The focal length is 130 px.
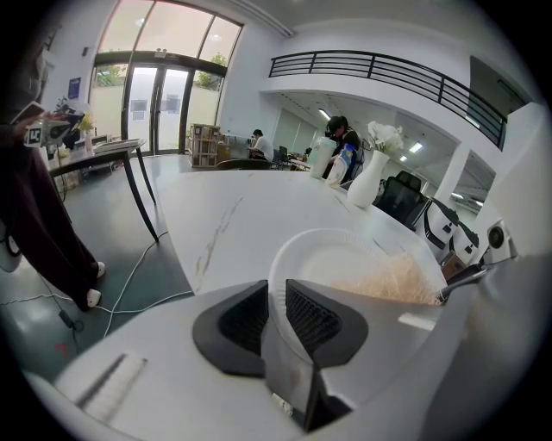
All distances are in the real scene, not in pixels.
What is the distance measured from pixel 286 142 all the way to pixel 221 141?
10.105ft

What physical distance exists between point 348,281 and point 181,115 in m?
4.410

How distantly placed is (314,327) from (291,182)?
1.340 ft

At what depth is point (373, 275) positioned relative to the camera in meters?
0.135

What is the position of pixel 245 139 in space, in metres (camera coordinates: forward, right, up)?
(3.673, -0.939, 2.506)

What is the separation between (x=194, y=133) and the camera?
207.2 cm

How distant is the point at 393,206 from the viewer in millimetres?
1346

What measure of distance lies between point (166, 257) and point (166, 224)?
117.6cm

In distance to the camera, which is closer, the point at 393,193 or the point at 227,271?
the point at 227,271

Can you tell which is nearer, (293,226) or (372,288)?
(372,288)

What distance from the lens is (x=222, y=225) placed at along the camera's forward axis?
168mm

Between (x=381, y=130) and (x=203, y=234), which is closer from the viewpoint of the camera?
(x=203, y=234)

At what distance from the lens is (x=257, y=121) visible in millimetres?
3823

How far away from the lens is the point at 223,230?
16.0 cm

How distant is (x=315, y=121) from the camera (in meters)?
5.057

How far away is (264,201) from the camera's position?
253 mm

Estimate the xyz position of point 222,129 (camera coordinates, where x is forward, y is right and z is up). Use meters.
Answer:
(3.231, -1.558, 2.617)

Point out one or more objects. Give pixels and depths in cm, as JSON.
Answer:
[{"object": "table", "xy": [232, 215], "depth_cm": 19.0}, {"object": "plate", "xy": [345, 257], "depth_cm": 14.8}]
